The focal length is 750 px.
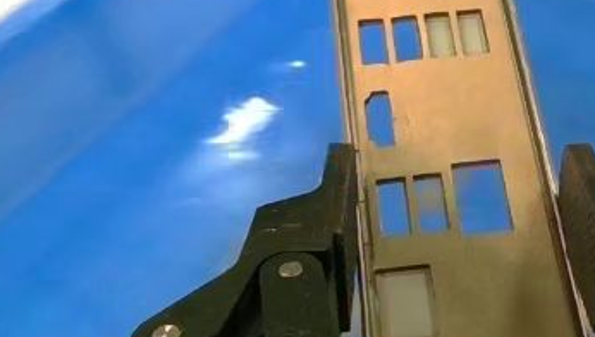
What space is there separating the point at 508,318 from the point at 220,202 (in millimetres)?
180

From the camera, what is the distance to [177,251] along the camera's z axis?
30.1cm

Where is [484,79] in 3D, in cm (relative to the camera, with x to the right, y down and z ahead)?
(4.6, -2.2, 18.0)

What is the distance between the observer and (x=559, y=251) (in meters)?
0.156

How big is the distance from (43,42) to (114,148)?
2.16 inches

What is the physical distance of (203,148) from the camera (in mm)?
335

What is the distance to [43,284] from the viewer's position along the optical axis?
0.988 feet

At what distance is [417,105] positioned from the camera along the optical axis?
0.179 m

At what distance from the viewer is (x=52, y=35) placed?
1.031ft

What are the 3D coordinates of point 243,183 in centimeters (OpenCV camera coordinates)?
(-2.1, 0.6, 31.9)

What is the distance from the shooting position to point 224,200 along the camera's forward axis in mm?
314

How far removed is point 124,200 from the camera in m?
0.322

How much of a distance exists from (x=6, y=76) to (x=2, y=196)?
2.03 inches

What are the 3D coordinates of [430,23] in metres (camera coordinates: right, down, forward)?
(0.035, -0.038, 0.192)

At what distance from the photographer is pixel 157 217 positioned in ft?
1.031
